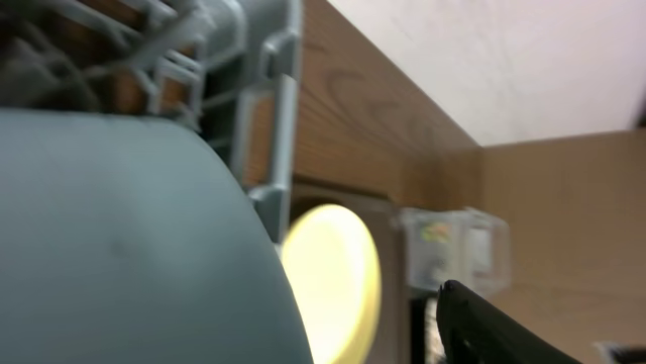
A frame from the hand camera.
* **measured fingertip distance to the yellow plate at (328, 256):** 27.4 centimeters
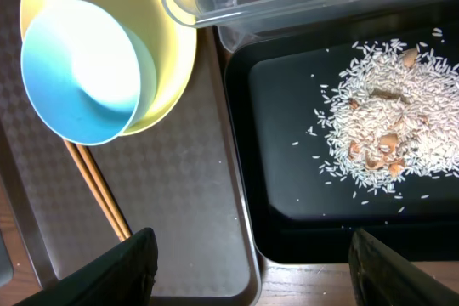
* **measured fingertip distance to the chopstick at (83, 160):** 29.2 centimeters
